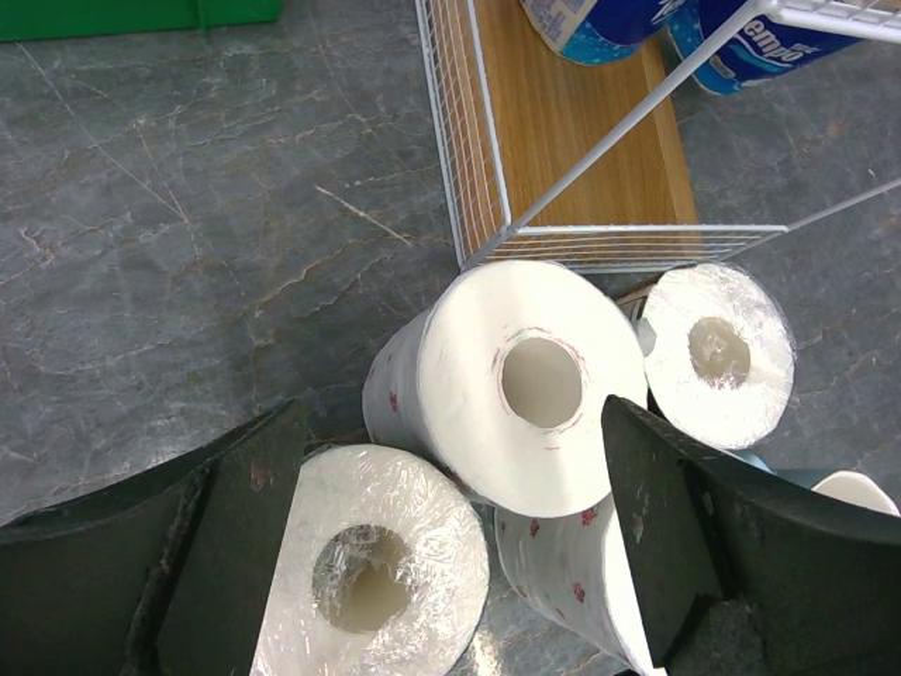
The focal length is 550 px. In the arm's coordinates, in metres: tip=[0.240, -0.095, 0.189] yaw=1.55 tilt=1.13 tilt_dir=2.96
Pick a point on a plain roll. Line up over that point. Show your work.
Plain roll: at (496, 380)
Going straight down, the gripper lands at: (356, 440)
Gap right in the image: about 0.040 m
Gap up in the image: about 0.019 m
Image right, in the arm's axes = (cos(yaw), sin(yaw)) = (cos(1.55), sin(1.55)) = (0.021, 1.000)
Image up, in the arm's axes = (-sin(yaw), cos(yaw)) = (-1.000, 0.021)
Move = gap right * image right + gap up * image up = 0.040 * (0.021, 1.000) + 0.019 * (-1.000, 0.021) = (-0.018, 0.040) m
Goal = tip + move = (0.240, -0.095) + (-0.018, 0.040) = (0.222, -0.055) m
Length of the move = sqrt((-0.018)^2 + 0.040^2) = 0.044 m
Lined up before moving (within 0.02 m)? 0.044 >= 0.02, so no
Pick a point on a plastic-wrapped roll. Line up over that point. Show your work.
Plastic-wrapped roll: at (714, 337)
Going straight down, the gripper lands at: (356, 440)
Gap right in the image: about 0.168 m
Gap up in the image: about 0.050 m
Image right, in the arm's axes = (cos(yaw), sin(yaw)) = (cos(1.55), sin(1.55)) = (0.021, 1.000)
Image up, in the arm's axes = (-sin(yaw), cos(yaw)) = (-1.000, 0.021)
Move = gap right * image right + gap up * image up = 0.168 * (0.021, 1.000) + 0.050 * (-1.000, 0.021) = (-0.046, 0.169) m
Goal = tip + move = (0.240, -0.095) + (-0.046, 0.169) = (0.194, 0.074) m
Length of the move = sqrt((-0.046)^2 + 0.169^2) = 0.175 m
Lined up before moving (within 0.02 m)? 0.175 >= 0.02, so no
